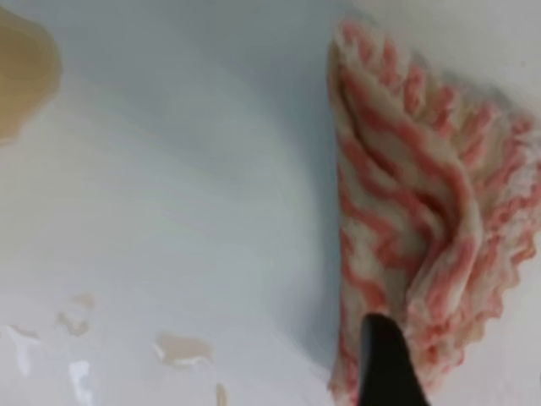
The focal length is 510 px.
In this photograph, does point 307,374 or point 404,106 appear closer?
point 404,106

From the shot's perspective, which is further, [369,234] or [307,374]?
[307,374]

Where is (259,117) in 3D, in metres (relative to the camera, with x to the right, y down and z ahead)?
(-0.001, -0.035, 0.180)

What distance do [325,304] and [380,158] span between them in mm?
66

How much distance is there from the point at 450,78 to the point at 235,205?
0.275 ft

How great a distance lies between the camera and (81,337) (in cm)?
20.8

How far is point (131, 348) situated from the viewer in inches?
8.14

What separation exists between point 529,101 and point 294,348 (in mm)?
119

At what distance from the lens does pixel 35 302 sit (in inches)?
8.17

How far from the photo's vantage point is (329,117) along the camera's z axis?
17.7cm

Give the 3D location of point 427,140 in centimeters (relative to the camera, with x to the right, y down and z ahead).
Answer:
(4.6, -2.1, 14.2)

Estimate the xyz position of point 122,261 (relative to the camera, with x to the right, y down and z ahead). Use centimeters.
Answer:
(-5.4, 1.7, 19.9)

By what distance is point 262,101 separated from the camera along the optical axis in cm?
17.8

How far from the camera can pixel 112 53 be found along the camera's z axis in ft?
0.596

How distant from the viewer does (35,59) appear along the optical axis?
18.6cm

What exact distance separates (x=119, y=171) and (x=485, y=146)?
0.407 feet

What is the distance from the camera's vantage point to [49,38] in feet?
0.601

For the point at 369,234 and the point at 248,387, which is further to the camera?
the point at 248,387

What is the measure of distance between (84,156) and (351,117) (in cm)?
10.1

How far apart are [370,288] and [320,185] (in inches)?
1.77

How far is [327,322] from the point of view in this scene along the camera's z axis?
19.4 cm
